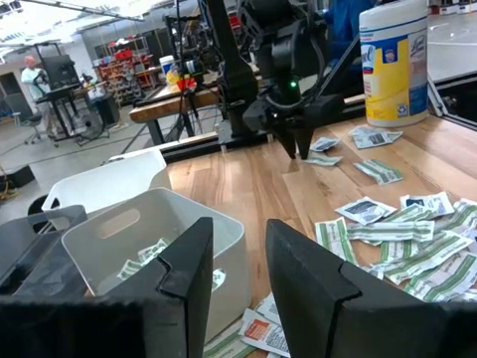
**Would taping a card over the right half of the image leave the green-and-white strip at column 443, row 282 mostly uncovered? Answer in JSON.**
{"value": "no"}

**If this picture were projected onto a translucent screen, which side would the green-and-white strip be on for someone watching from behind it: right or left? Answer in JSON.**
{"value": "left"}

